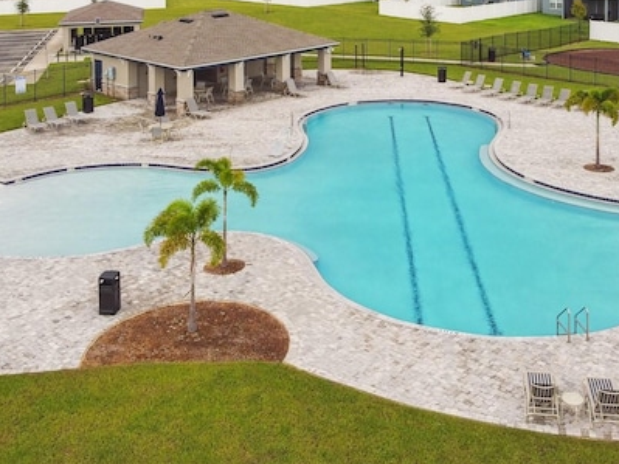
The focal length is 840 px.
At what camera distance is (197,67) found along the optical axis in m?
36.7

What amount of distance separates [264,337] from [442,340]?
11.8 feet

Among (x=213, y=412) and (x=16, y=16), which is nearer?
(x=213, y=412)

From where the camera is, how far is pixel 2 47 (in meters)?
61.3

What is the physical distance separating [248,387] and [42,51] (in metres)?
48.3

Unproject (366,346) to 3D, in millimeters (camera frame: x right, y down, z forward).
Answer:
(1140, 2258, 16595)

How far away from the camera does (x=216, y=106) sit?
40.0 meters

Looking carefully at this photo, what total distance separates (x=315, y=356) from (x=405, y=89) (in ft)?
94.5

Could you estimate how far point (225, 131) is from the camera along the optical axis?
35109 mm

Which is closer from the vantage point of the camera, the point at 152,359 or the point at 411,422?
the point at 411,422

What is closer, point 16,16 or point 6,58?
point 6,58

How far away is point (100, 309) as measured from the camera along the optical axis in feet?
60.7

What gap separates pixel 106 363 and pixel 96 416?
1.98 m

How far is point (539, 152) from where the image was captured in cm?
3066

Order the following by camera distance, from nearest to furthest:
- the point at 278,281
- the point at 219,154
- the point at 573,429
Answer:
the point at 573,429
the point at 278,281
the point at 219,154

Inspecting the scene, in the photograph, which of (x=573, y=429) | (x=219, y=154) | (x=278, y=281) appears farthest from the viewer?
(x=219, y=154)

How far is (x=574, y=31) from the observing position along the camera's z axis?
201 feet

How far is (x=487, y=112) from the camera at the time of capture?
37.6 metres

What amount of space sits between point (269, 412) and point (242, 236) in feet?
30.9

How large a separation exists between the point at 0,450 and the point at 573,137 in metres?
25.6

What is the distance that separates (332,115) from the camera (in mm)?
38987

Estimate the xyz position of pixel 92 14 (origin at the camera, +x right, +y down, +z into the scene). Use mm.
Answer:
(-13041, -13113, 51170)

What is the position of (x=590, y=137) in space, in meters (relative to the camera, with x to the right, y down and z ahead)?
(11.25, -3.78, 32.63)
